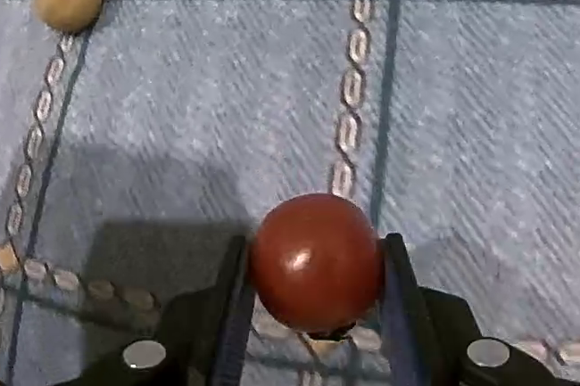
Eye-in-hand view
Suppose a haze effect is added that grows stronger toward the bottom of the picture; which of the small yellow-brown fruit at <70, 1> or the round red fruit at <315, 264> looks hazier? The round red fruit
Going straight to the round red fruit at <315, 264> from the small yellow-brown fruit at <70, 1>, does the wrist move toward the image's left or right side? Right
From the camera's view, the space between the small yellow-brown fruit at <70, 1> and the round red fruit at <315, 264> lies on which side of the small yellow-brown fruit at <70, 1>, left or right? Right
Pulled directly away from the camera, would the small yellow-brown fruit at <70, 1> lead the way ahead of the round red fruit at <315, 264>? Yes
